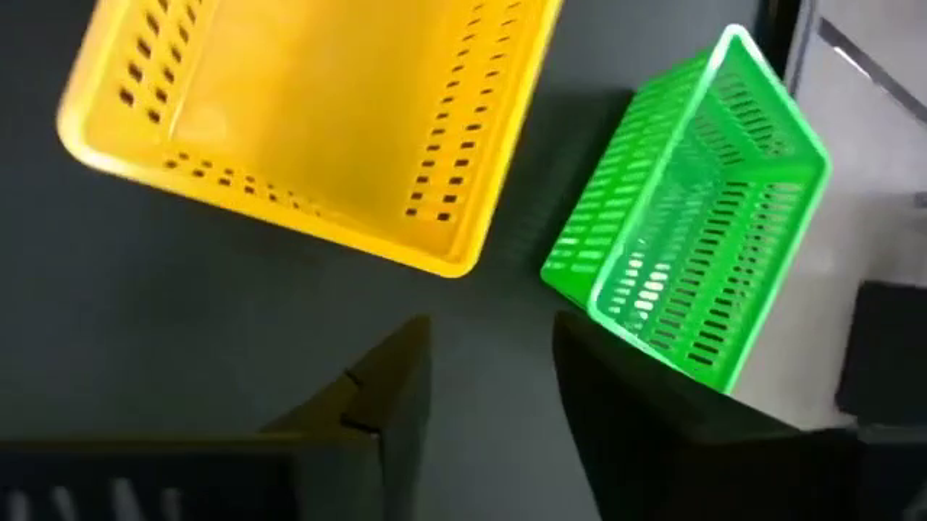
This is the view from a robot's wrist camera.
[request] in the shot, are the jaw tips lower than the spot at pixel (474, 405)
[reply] no
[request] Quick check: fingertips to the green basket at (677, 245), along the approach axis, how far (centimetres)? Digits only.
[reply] 18.1
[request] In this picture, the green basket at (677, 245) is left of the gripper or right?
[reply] right
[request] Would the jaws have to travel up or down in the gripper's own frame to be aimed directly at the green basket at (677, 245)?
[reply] down
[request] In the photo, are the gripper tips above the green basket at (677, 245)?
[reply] no
